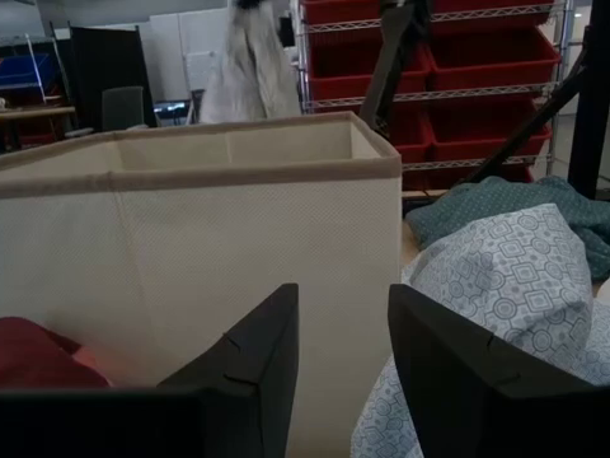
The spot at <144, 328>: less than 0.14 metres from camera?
no
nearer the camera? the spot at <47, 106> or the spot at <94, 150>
spot at <94, 150>
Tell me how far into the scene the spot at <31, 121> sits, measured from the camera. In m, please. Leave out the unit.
3.40
